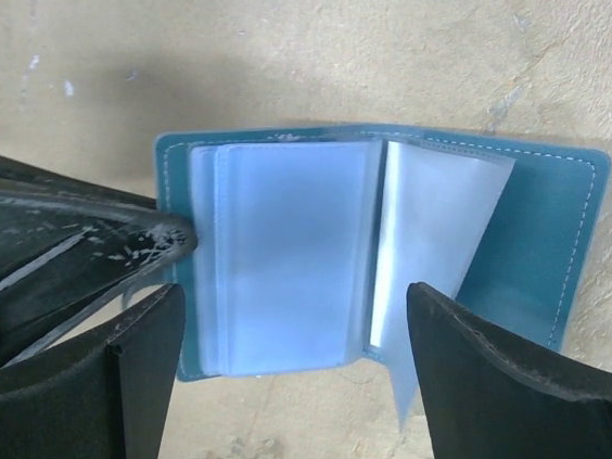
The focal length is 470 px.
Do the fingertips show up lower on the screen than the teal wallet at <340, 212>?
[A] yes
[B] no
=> [A] yes
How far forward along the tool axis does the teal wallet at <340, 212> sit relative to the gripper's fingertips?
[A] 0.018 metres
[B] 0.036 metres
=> [B] 0.036 metres
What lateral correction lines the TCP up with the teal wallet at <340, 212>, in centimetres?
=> right 1.6 centimetres
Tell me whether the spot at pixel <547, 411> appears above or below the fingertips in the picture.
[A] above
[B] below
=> [B] below
